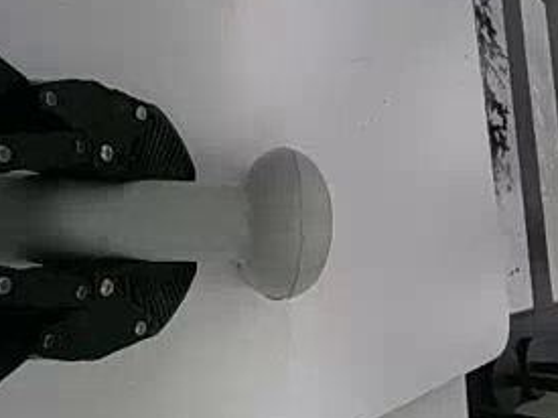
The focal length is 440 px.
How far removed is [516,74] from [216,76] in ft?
9.611

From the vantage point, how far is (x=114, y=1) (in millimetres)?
223

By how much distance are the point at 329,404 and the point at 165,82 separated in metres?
0.212

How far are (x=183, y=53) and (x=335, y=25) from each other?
13.8 cm

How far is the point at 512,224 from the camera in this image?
7.532ft

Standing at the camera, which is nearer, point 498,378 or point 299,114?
point 299,114

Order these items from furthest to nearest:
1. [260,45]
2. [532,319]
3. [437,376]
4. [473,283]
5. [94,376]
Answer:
1. [532,319]
2. [473,283]
3. [437,376]
4. [260,45]
5. [94,376]

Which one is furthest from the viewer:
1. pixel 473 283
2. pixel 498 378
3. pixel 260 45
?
pixel 498 378

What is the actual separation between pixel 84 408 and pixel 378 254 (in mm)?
211

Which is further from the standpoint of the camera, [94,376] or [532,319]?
[532,319]

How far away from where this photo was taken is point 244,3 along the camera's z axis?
0.274m

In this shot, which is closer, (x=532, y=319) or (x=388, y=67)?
(x=388, y=67)

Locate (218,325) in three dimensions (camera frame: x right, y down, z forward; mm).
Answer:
(-31, 61, 233)

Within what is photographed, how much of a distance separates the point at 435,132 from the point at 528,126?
2705 mm

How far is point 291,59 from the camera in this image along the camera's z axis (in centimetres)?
29.3

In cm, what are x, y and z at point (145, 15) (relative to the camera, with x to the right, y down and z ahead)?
(-6.6, -9.7, 23.1)

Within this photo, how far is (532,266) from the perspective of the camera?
2.411 metres

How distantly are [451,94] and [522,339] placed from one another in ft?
7.406

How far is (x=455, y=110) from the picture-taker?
1.411 ft

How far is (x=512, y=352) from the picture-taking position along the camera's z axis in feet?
6.630

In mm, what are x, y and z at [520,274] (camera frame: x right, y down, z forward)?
(1333, 365, 2279)

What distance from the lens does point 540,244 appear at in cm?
253.4

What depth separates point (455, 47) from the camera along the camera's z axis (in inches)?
17.67
